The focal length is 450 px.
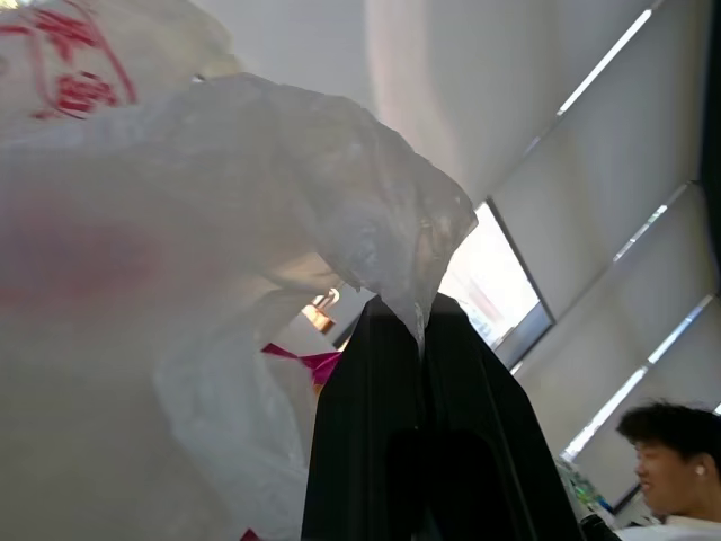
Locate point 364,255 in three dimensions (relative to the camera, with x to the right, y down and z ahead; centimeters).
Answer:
(0.1, -0.3, 9.0)

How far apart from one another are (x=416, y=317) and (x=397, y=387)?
0.050 ft

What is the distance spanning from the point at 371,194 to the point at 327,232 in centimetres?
1.4

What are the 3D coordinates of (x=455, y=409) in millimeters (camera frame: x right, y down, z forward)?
(13, 19, 62)

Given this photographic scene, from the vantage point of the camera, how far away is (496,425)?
6.1cm

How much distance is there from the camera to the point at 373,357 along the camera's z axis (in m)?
0.069

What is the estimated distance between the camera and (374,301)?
3.23 inches

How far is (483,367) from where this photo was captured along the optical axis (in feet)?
0.223

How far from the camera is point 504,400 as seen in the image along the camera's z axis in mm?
65

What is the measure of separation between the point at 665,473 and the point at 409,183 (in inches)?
45.02

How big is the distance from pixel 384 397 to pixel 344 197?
5.2 cm

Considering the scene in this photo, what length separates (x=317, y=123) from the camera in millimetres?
110

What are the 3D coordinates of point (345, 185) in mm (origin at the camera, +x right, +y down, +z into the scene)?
(-3, -20, 104)

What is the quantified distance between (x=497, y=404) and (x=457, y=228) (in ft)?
0.140

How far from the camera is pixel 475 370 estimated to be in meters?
0.067

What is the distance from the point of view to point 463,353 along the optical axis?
0.069 m

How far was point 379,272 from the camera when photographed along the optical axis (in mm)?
85

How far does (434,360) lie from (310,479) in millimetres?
25
